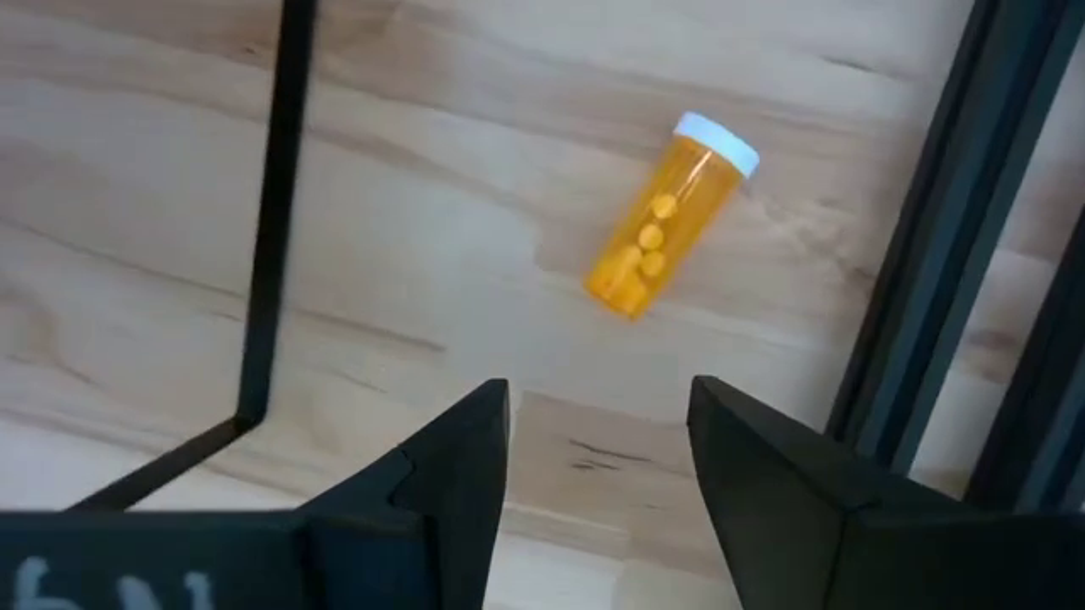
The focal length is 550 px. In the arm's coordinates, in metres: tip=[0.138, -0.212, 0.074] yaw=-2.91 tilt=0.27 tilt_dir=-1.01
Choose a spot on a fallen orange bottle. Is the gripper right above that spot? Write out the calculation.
Fallen orange bottle: at (667, 216)
Where the gripper would land: (601, 336)
Gap right in the picture ≈ 0.020 m
Gap up in the picture ≈ 0.041 m
Picture right, in the arm's axes = (cos(yaw), sin(yaw)) = (cos(-2.91), sin(-2.91)) = (-0.973, -0.230)
Picture up, in the arm's axes = (-sin(yaw), cos(yaw)) = (0.230, -0.973)
Move = gap right × picture right + gap up × picture up = 0.020 × (-0.973, -0.230) + 0.041 × (0.230, -0.973) = (-0.010, -0.044) m
Target = tip + move = (0.138, -0.212) + (-0.010, -0.044) = (0.128, -0.256) m
Distance to move = √((-0.010)² + (-0.044)²) = 0.045 m
Lined up (within 0.02 m)? 0.045 ≥ 0.02, so no
